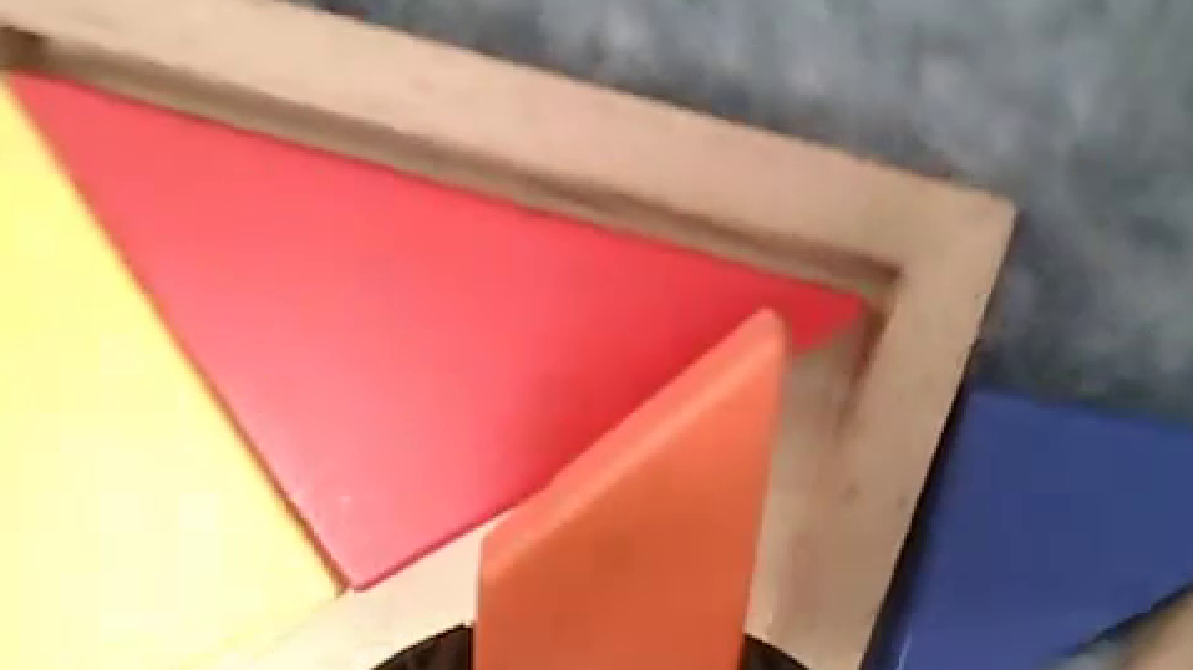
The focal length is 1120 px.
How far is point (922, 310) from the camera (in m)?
0.124
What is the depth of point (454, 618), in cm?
14.2
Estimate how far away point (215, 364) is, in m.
0.128
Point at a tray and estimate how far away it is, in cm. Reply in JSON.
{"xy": [922, 419], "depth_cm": 12.7}
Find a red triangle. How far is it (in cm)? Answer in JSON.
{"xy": [422, 320], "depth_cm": 12.5}
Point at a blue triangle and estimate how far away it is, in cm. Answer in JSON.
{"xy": [1067, 531], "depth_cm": 13.1}
